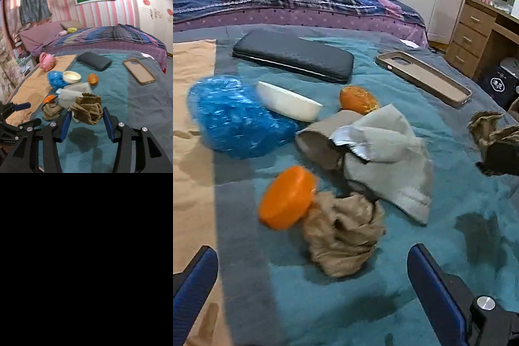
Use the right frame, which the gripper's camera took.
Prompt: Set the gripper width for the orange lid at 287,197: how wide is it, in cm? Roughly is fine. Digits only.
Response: 4

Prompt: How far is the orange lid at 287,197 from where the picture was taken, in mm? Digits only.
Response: 144

